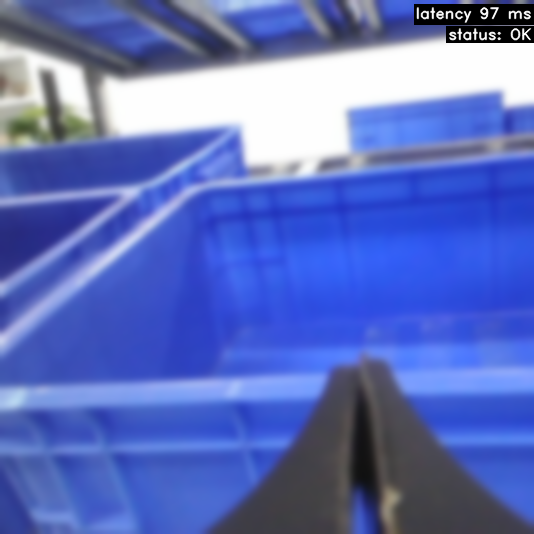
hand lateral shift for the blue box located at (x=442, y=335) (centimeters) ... 8 right
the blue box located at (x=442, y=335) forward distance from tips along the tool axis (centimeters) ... 36
